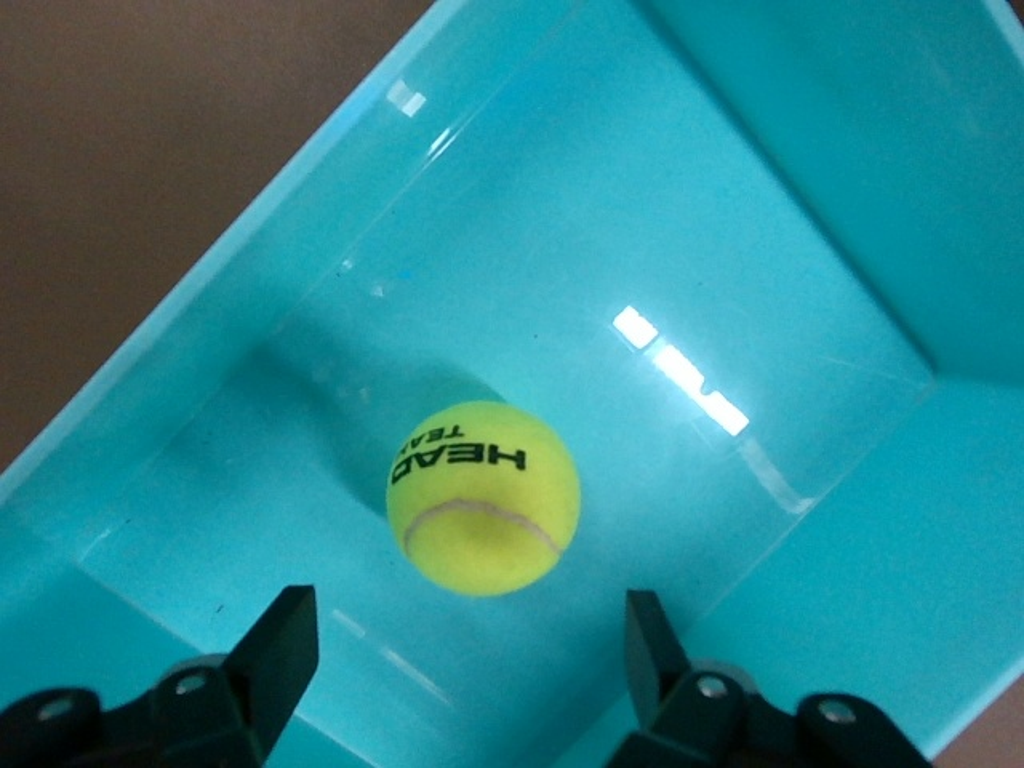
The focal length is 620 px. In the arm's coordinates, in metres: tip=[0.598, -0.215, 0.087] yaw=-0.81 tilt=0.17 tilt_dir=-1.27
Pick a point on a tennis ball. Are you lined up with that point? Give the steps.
Tennis ball: at (482, 484)
Where the gripper would land: (467, 574)
Gap right in the picture ≈ 0.006 m
Gap up in the picture ≈ 0.028 m
Picture right, in the arm's axes = (cos(yaw), sin(yaw)) = (cos(-0.81), sin(-0.81)) = (0.689, -0.724)
Picture up, in the arm's axes = (-sin(yaw), cos(yaw)) = (0.724, 0.689)
Move = gap right · picture right + gap up · picture up = 0.006 · (0.689, -0.724) + 0.028 · (0.724, 0.689) = (0.024, 0.015) m
New position = tip + move = (0.598, -0.215) + (0.024, 0.015) = (0.622, -0.200) m
Distance to move = √(0.024² + 0.015²) = 0.028 m
Lined up (within 0.02 m)? 0.028 ≥ 0.02, so no
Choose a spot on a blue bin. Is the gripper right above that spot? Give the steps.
Blue bin: at (709, 232)
Where the gripper would land: (467, 574)
Gap right in the picture ≈ 0.104 m
Gap up in the picture ≈ 0.102 m
Picture right, in the arm's axes = (cos(yaw), sin(yaw)) = (cos(-0.81), sin(-0.81)) = (0.689, -0.724)
Picture up, in the arm's axes = (-sin(yaw), cos(yaw)) = (0.724, 0.689)
Move = gap right · picture right + gap up · picture up = 0.104 · (0.689, -0.724) + 0.102 · (0.724, 0.689) = (0.146, -0.005) m
New position = tip + move = (0.598, -0.215) + (0.146, -0.005) = (0.744, -0.220) m
Distance to move = √(0.146² + (-0.005)²) = 0.146 m
Lined up (within 0.02 m)? 0.146 ≥ 0.02, so no
